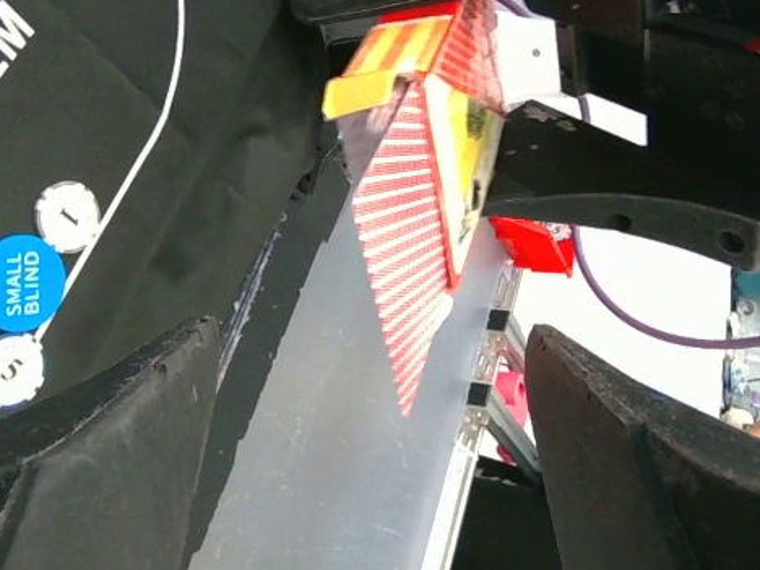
the blue button side-to-side offset:
18.2 centimetres to the left
